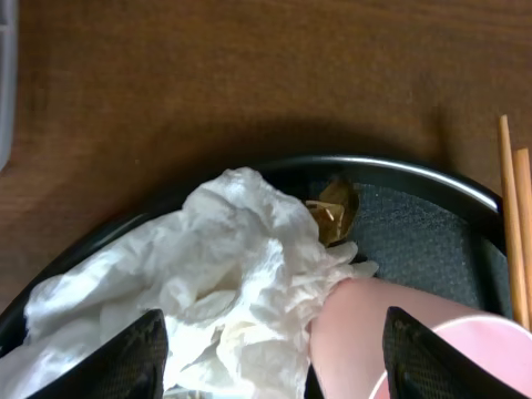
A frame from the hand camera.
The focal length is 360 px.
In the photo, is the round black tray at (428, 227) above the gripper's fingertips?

yes

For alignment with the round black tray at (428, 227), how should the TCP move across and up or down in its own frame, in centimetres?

right by 8.6 centimetres, then down by 3.1 centimetres

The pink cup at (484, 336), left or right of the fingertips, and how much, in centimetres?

right by 7.3 centimetres

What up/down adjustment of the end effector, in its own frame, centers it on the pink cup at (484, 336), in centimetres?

down by 2.5 centimetres

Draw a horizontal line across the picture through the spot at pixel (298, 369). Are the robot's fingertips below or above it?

above

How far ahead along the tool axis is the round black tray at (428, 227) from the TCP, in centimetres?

10.5 centimetres

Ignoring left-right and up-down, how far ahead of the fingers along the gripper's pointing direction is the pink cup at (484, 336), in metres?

0.020 metres

